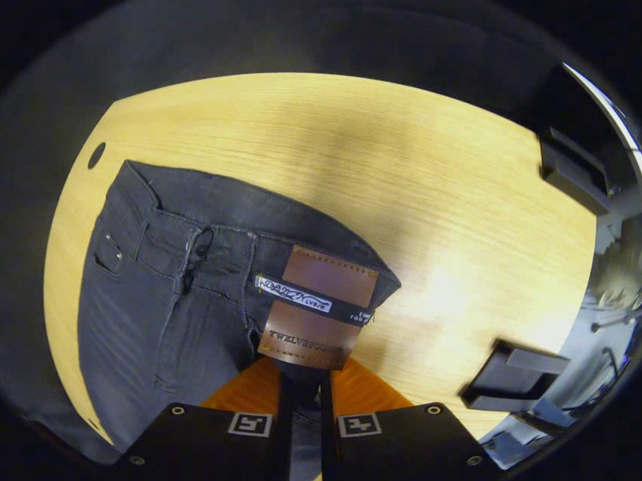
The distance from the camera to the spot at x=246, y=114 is 19.8 cm.
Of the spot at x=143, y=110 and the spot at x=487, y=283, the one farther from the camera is the spot at x=143, y=110.
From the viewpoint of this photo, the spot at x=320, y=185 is 17.2 cm away.
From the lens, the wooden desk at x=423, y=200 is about 15.7 cm away.
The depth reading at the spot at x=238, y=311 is 15.2 cm.
